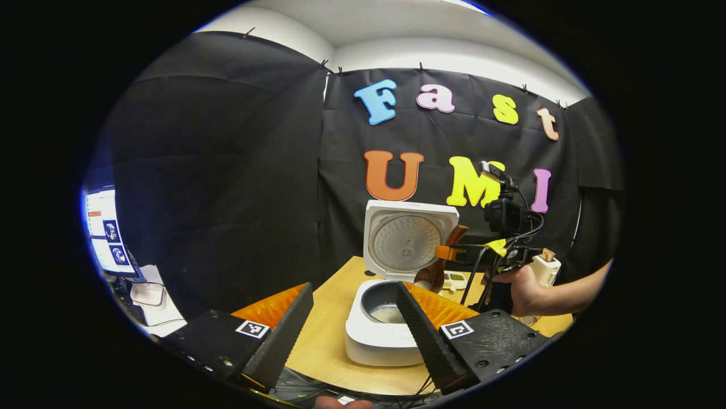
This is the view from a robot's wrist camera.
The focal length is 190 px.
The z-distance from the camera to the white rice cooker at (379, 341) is 20.2 cm.
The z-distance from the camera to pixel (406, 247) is 42.8 cm.
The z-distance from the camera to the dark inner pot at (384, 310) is 41.3 cm.
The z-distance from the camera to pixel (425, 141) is 84.8 cm.
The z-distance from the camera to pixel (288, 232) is 81.5 cm.
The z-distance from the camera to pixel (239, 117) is 52.1 cm.
